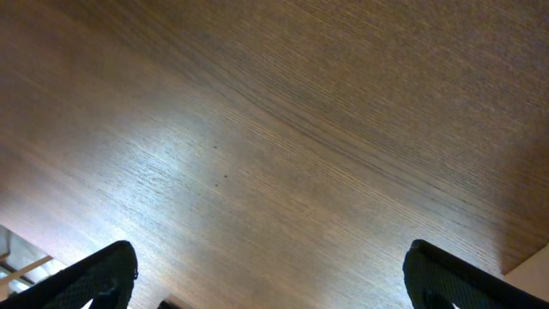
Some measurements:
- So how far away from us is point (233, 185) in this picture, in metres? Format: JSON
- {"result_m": 0.299}
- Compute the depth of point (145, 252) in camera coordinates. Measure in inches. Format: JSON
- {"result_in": 14.9}
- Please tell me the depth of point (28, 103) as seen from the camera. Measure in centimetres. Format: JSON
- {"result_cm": 34.5}
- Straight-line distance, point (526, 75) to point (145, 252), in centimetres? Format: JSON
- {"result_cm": 44.2}
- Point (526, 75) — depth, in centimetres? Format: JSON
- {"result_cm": 19.6}
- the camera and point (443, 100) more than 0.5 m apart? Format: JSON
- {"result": false}
